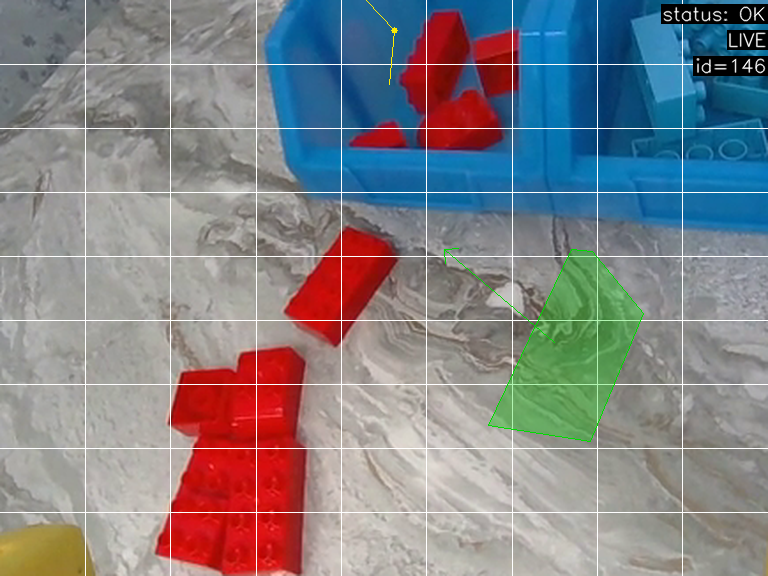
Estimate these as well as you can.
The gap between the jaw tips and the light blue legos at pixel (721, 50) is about 35.2 cm.
